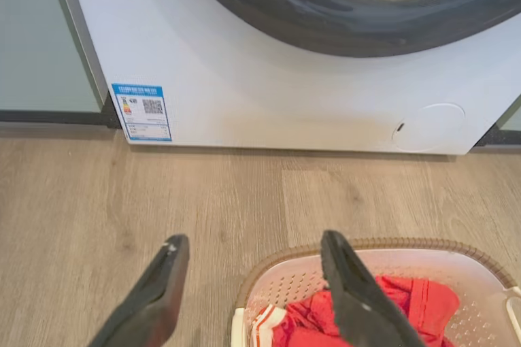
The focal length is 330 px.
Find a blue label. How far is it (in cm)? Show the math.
Pixel: (143, 111)
Endpoints: (121, 116), (165, 107)
Apparent size = sqrt((165 - 121)^2 + (116 - 107)^2) = 45 px
Physical size ≈ 7.0 cm
Distance = focal length * physical size / apparent size = 330 * 7.0 / 45 = 51.3 cm
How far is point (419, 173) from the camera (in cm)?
61.6
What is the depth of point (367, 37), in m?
0.37
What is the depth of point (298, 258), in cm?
34.8
